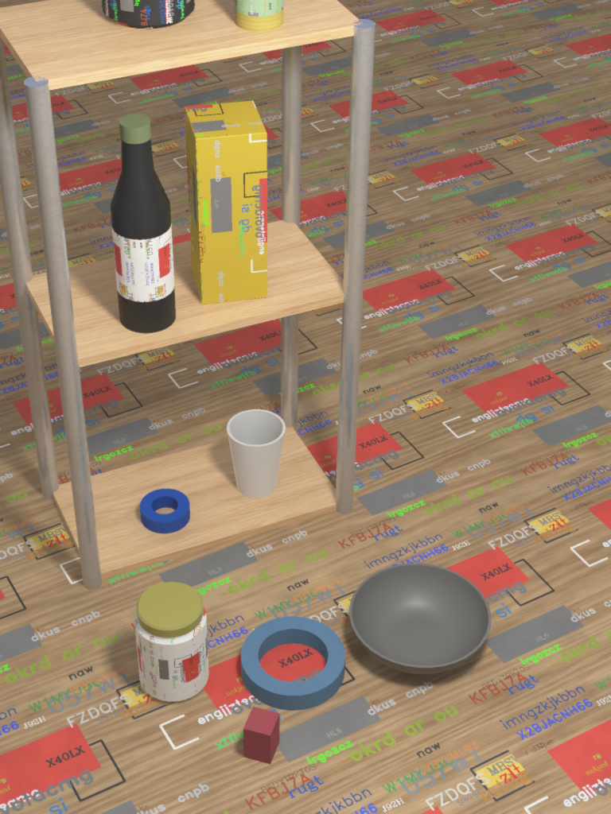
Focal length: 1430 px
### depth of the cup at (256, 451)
Approximately 1.71 m.

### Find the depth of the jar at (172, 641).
About 1.47 m.

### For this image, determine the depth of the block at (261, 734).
About 1.44 m.

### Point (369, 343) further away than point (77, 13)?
yes

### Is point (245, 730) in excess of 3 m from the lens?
no

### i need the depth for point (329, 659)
It's 1.55 m away.

